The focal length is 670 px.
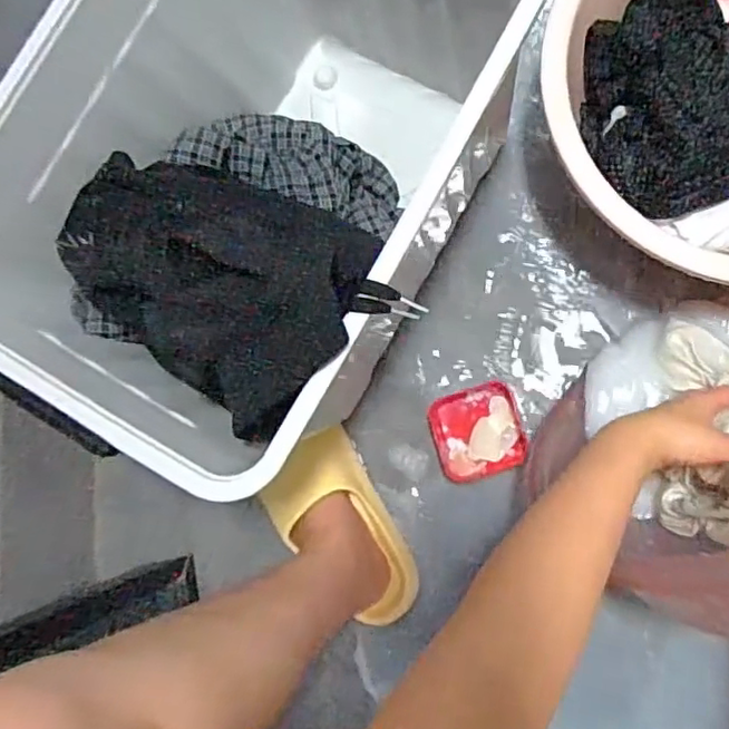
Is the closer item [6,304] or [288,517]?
[6,304]

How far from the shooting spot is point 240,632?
1.473 feet

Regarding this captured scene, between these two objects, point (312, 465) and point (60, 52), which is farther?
point (312, 465)

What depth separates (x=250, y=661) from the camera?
427 mm

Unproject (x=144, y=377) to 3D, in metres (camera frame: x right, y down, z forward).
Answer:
(-0.170, 0.006, 0.573)

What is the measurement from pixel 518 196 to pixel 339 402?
0.968ft

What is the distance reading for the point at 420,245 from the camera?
2.292ft

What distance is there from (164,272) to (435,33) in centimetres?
33.4

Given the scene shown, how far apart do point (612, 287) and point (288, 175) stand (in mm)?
354

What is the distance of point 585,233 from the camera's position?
689 millimetres

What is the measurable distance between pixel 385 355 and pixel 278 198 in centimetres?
19.8

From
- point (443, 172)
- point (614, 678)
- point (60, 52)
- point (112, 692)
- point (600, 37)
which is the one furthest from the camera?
point (614, 678)

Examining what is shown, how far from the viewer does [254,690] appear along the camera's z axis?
416mm

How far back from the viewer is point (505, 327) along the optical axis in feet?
2.329

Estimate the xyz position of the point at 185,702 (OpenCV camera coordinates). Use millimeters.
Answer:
(-85, 167, 374)

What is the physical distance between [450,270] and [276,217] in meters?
0.195

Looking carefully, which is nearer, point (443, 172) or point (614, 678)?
point (443, 172)

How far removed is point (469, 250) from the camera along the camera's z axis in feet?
2.325

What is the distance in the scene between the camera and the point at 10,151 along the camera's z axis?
54.4 cm

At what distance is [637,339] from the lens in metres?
0.642

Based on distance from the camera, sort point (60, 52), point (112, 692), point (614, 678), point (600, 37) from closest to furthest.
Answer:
point (112, 692), point (60, 52), point (600, 37), point (614, 678)

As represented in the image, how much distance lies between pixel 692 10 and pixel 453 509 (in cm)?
55.5

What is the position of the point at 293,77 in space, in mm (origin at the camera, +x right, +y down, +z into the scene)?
(-79, -336, 769)
